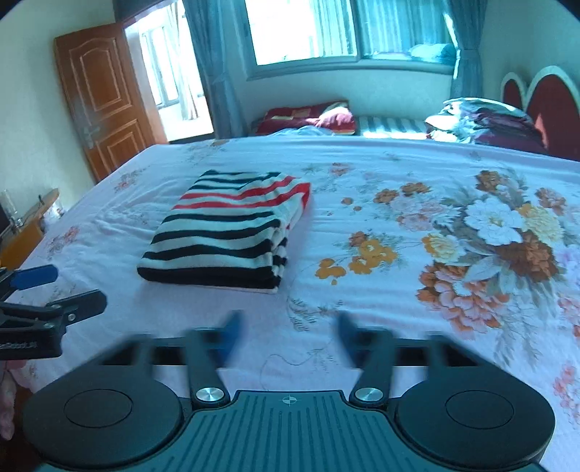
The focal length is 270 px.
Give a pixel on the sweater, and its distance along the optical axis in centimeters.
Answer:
[228,232], 37.7 centimeters

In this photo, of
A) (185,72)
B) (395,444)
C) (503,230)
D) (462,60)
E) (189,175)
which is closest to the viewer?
(395,444)

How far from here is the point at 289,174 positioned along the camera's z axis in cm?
57.9

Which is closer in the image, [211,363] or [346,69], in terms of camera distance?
[211,363]

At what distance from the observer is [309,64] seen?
1720 mm

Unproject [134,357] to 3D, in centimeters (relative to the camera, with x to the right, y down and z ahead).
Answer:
(-4.8, 3.3, 6.9)

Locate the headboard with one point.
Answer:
[543,90]

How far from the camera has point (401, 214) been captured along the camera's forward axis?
1.390 ft

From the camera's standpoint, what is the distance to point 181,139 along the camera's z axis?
10.417 ft

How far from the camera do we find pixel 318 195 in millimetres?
506

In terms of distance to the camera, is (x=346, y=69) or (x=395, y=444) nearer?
(x=395, y=444)

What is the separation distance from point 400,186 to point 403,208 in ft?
0.262

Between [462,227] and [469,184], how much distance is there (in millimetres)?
170

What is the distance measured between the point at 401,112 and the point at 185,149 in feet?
5.533

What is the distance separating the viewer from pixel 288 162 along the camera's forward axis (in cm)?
62.6

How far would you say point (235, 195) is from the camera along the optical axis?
469 millimetres

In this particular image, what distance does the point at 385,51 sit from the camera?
5.217 feet

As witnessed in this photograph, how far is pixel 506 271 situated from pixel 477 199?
0.196m

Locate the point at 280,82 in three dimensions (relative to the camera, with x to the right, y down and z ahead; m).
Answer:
(-0.076, -1.314, 1.831)
